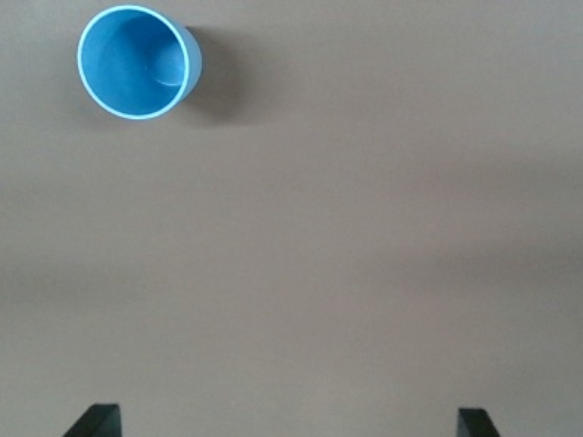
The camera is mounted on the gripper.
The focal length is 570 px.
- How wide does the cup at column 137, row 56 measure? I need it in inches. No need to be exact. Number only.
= 3
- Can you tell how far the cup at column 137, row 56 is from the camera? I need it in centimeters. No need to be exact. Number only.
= 49
